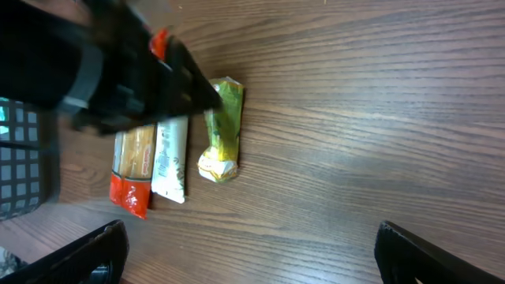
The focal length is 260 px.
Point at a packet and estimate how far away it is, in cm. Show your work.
Position in the image: (222, 130)
Endpoints: (216, 181), (226, 77)
Apparent size = √((226 − 216)² + (181 − 77)²) = 104 px
True size ≈ 14.0 cm
Depth = focal length × true size ÷ apparent size = 260 × 14.0 ÷ 104 = 35.0 cm
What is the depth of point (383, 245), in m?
0.089
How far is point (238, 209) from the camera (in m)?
0.376
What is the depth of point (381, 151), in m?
0.299
